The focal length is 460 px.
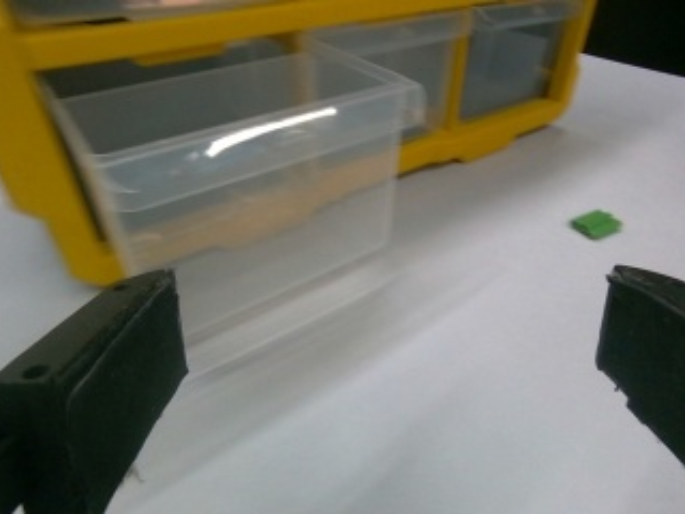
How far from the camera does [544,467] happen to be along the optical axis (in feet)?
0.535

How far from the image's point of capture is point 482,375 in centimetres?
19.4

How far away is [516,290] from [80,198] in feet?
0.690

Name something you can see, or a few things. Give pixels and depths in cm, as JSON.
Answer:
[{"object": "block", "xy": [596, 223], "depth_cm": 27.9}]

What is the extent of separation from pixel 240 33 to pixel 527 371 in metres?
0.197

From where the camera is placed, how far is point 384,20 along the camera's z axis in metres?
0.253

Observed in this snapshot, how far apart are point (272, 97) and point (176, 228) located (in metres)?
0.102

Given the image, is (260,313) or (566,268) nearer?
(260,313)

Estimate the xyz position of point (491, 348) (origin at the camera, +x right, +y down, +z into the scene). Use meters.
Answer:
(0.066, 0.041, 0.206)

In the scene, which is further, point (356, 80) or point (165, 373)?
point (356, 80)

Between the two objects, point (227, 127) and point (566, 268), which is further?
point (566, 268)

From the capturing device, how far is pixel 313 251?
8.02 inches

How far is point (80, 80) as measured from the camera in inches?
7.42

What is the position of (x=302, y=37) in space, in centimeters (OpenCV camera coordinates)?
(-2.0, -10.9, 22.9)

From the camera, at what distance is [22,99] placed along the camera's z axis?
0.555 ft

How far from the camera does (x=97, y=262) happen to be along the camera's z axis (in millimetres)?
218

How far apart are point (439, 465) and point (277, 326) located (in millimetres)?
92

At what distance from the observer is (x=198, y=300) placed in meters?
0.183
